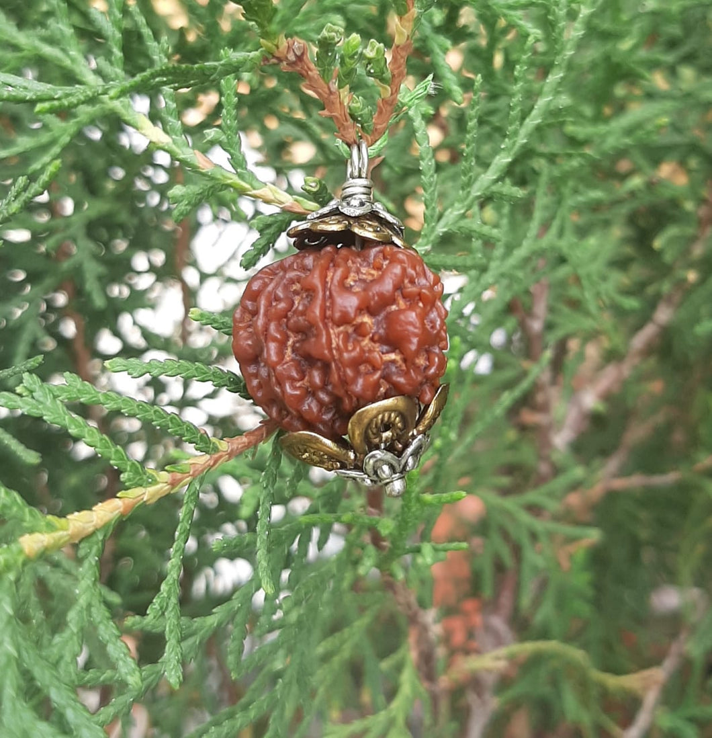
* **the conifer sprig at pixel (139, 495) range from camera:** 11 cm
